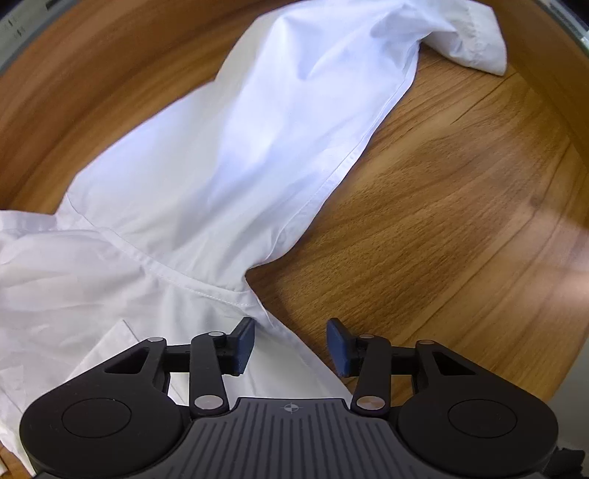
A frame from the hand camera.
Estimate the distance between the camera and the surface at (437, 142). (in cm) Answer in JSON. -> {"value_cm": 19.6}
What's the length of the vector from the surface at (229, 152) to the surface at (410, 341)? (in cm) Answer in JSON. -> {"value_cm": 17.5}
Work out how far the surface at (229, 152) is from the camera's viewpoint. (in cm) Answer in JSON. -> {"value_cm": 16.6}
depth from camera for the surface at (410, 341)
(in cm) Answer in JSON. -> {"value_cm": 17.4}
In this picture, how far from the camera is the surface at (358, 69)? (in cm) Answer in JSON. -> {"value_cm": 17.6}
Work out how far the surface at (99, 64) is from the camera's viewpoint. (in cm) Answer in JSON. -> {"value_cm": 18.6}
